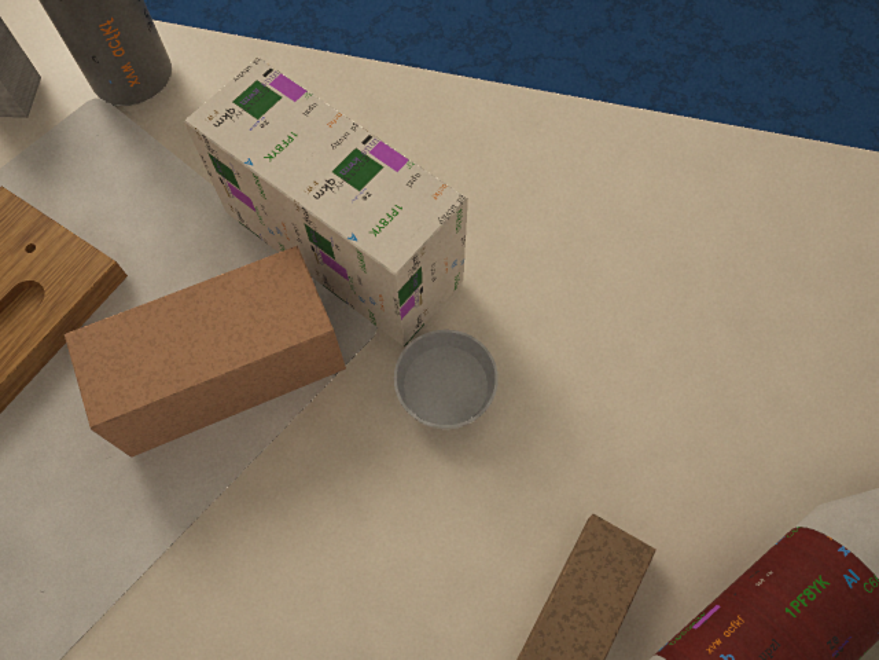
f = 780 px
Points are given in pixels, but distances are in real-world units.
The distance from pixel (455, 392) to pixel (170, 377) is 5.8 in.
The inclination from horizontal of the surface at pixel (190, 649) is 0°.
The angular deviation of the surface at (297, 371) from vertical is 0°.
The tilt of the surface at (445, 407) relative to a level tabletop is 0°.
